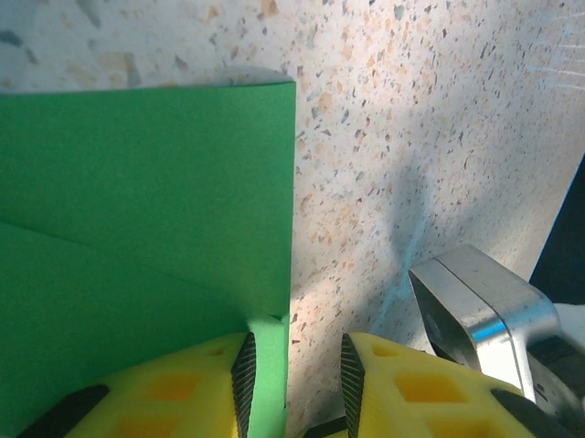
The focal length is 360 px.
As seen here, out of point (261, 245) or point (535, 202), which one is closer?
point (261, 245)

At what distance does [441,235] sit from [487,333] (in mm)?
91

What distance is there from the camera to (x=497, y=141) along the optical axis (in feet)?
0.595

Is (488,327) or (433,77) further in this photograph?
(433,77)

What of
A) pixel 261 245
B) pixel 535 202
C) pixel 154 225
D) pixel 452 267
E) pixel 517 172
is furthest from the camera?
pixel 535 202

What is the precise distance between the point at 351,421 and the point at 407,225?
80 mm

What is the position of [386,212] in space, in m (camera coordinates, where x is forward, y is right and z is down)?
(0.123, 0.032, -0.002)

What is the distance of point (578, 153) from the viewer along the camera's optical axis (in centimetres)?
38.7

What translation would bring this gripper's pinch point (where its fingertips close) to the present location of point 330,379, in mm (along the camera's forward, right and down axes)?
(48, 14, 30)

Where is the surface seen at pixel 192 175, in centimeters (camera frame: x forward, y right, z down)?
(6.5, -1.8, -0.8)

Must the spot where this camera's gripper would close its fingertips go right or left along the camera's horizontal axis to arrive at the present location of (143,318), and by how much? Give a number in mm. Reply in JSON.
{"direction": "left", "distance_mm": 30}

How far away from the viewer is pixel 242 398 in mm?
77

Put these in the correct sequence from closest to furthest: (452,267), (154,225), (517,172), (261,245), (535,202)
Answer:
(154,225), (261,245), (452,267), (517,172), (535,202)

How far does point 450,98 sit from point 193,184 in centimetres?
10.3

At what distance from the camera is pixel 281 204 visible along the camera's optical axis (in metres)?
0.084

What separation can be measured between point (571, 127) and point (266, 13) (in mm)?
351

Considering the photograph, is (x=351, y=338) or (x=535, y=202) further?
(x=535, y=202)

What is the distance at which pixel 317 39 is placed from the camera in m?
0.075

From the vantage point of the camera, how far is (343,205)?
0.339 ft

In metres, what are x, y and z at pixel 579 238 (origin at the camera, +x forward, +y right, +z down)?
(0.503, 0.410, 0.029)

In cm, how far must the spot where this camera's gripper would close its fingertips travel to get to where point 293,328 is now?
1.5

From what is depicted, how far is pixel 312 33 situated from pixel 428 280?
0.255 feet

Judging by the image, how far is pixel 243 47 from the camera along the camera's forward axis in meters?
0.063

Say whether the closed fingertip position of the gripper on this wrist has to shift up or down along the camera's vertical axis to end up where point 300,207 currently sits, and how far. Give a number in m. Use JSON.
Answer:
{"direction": "up", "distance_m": 0.037}

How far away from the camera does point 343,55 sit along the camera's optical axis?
82 mm

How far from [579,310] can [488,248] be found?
175 millimetres

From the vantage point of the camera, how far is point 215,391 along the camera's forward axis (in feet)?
0.200
